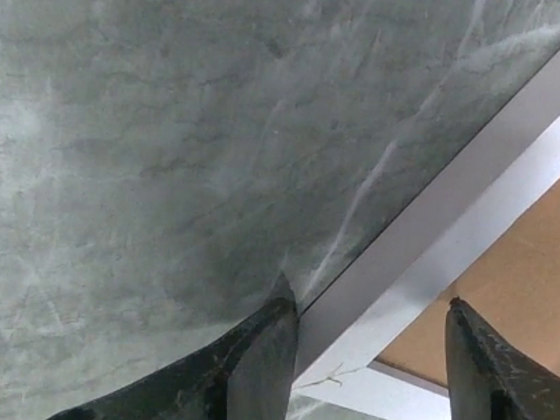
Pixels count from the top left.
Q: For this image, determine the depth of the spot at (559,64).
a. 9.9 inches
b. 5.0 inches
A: b. 5.0 inches
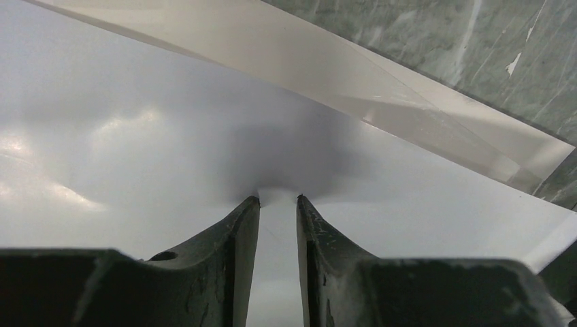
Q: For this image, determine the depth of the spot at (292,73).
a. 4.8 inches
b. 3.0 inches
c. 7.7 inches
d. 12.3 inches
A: a. 4.8 inches
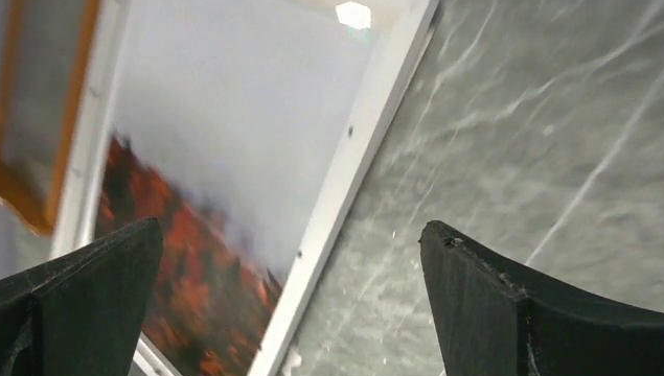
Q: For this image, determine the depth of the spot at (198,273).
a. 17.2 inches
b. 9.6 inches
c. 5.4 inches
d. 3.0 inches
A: a. 17.2 inches
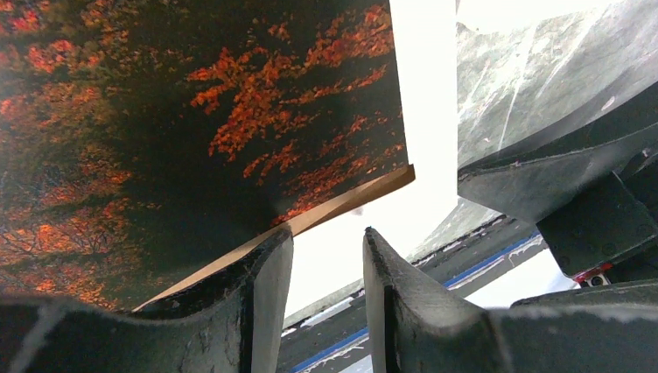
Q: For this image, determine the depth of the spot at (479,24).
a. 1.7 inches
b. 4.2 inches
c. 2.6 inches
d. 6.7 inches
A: b. 4.2 inches
